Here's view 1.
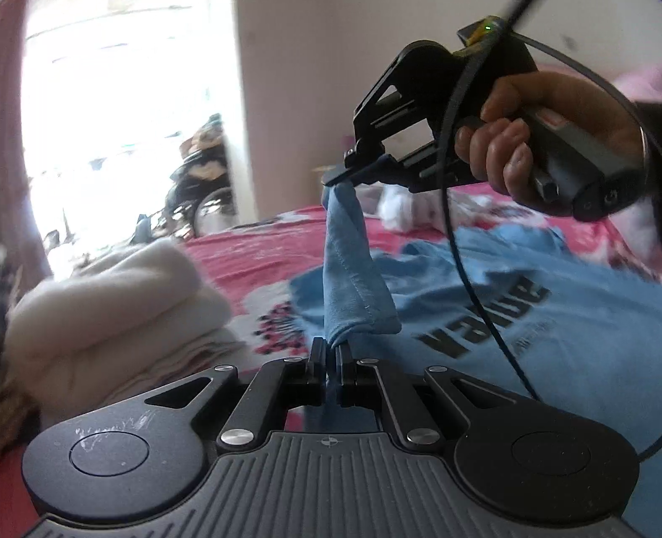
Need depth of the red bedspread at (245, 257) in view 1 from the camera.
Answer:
About 54.8 cm
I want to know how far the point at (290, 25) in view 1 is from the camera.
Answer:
About 151.9 cm
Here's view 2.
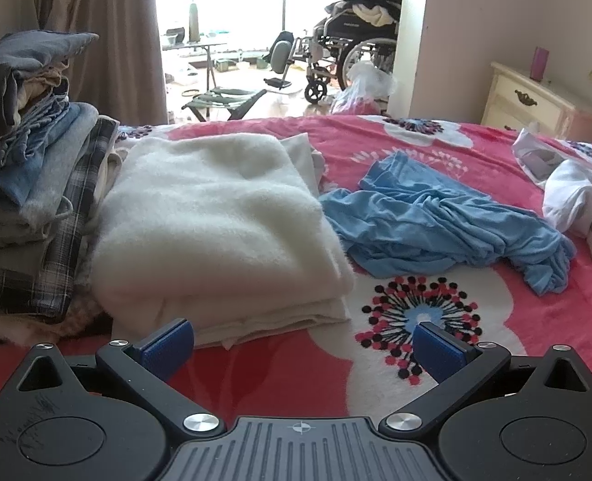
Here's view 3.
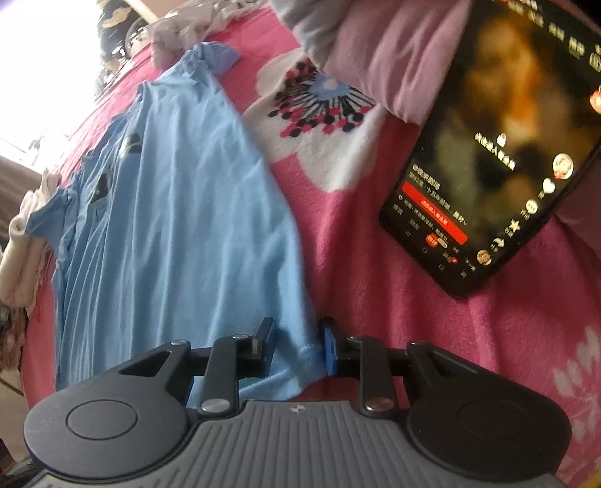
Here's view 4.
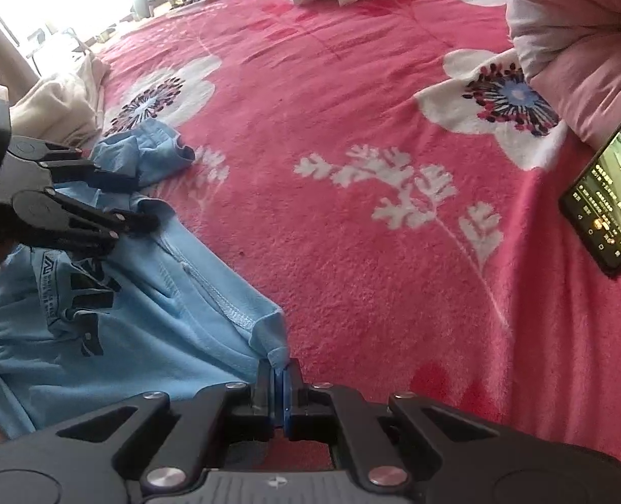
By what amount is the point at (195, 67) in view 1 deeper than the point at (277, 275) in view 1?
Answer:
About 188.2 cm
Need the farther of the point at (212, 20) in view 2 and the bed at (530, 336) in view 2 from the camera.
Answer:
The point at (212, 20) in view 2
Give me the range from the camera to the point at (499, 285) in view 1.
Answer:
About 31.5 cm
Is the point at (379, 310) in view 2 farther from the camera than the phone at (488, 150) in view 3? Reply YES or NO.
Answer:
YES
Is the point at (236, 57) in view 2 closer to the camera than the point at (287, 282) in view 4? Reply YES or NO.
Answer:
NO
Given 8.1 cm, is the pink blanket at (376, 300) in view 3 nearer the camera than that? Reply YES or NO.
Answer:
NO
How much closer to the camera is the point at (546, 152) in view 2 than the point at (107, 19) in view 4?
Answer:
171.3 cm
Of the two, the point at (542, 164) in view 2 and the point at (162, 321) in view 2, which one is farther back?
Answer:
The point at (542, 164) in view 2
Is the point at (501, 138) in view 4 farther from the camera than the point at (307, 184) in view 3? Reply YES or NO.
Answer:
YES
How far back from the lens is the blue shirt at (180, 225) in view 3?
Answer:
About 22.7 cm
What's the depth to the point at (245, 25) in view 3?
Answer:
About 34.8 cm
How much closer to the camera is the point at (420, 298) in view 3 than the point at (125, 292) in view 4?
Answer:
10.3 cm
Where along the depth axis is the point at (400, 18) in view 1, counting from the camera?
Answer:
About 136.5 cm
